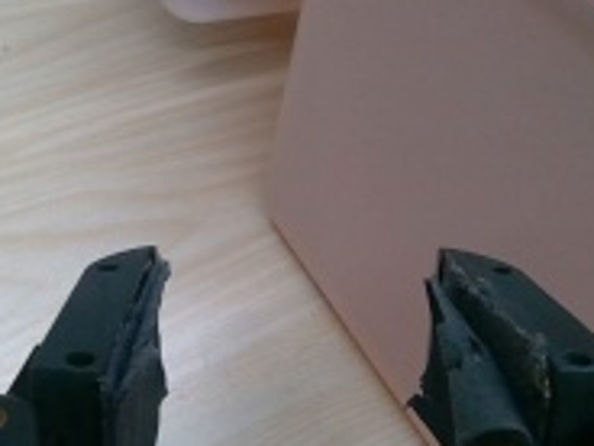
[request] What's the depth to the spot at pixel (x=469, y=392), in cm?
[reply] Around 8.6 cm.
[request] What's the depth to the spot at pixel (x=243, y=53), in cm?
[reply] Around 31.4 cm.
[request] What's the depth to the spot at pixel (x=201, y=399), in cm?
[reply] Around 19.3 cm.
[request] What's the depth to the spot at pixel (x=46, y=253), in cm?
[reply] Around 21.7 cm.
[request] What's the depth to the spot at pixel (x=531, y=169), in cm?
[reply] Around 14.4 cm.
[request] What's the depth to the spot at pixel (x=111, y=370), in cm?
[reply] Around 7.5 cm.
